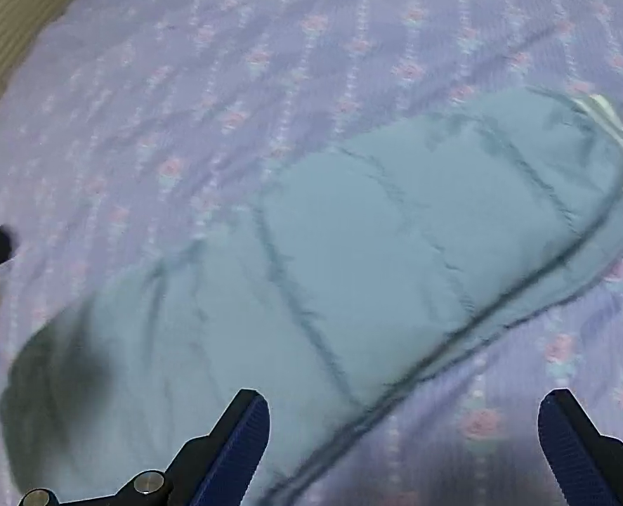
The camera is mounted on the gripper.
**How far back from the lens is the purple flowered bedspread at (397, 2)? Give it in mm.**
404

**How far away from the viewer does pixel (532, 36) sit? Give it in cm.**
33.7

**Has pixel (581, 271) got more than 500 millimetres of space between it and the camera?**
no

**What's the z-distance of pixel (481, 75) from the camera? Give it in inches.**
13.0

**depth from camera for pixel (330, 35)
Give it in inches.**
16.0

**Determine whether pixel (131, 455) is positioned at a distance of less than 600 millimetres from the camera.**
yes

